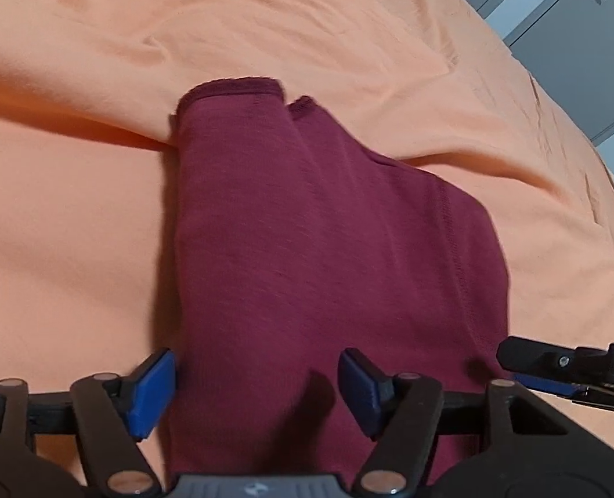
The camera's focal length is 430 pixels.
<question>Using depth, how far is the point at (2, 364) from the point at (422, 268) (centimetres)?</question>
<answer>21.0</answer>
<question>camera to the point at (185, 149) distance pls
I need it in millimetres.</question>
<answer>192</answer>
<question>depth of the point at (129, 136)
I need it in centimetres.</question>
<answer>20.9</answer>
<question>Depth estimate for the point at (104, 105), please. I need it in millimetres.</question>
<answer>190</answer>
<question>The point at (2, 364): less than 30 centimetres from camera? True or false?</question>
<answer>True.</answer>
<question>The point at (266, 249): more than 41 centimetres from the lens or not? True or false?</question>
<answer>False.</answer>
